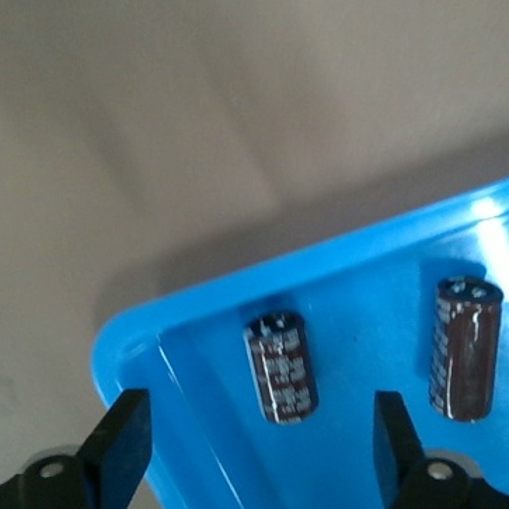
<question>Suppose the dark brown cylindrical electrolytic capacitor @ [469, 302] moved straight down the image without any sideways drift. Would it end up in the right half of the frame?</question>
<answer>yes</answer>
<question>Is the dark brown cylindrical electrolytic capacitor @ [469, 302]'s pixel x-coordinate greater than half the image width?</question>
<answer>yes</answer>
